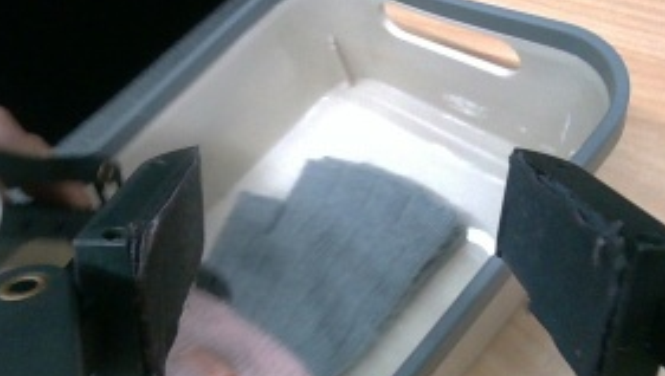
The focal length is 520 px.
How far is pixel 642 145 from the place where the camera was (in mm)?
259

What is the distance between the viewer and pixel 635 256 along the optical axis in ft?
0.226

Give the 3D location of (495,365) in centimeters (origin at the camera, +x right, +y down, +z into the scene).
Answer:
(6.9, 7.6, 22.8)

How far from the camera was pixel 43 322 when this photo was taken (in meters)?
0.058

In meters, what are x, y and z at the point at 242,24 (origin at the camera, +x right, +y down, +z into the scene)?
(-0.050, -0.091, 0.281)

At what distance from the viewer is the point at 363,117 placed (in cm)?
32.3

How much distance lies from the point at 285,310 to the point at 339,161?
9.0 centimetres

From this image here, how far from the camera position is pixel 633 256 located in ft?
0.227

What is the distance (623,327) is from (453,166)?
0.706 feet

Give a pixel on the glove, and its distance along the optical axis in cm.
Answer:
[332, 258], 25.1 cm

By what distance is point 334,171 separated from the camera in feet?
0.921

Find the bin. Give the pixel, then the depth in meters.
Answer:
(559, 41), 0.202 meters

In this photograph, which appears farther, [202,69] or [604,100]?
[202,69]

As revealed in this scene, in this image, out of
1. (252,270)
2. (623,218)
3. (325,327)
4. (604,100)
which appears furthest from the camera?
(252,270)

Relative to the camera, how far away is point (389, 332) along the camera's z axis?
0.799 feet

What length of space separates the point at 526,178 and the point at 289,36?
9.14 inches

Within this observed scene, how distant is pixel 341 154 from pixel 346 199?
0.053 m

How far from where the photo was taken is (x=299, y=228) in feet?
0.867

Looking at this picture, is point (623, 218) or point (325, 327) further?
point (325, 327)
